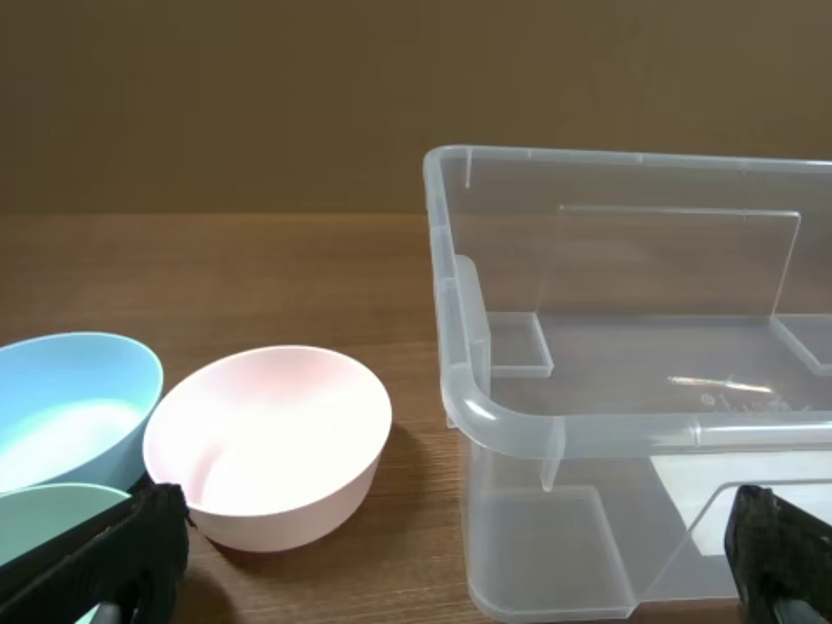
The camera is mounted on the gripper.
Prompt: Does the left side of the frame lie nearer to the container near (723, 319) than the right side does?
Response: No.

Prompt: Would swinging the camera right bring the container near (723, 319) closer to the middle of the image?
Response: Yes.

